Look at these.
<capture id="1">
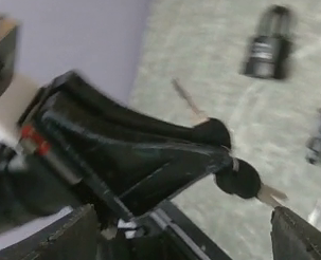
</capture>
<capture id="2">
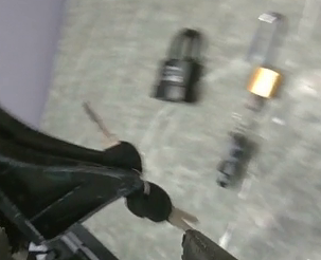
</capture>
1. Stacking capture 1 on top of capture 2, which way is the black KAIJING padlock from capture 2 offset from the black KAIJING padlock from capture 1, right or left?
Left.
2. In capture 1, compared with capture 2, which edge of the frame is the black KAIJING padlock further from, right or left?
Left.
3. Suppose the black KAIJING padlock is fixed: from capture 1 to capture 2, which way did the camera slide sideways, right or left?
Right.
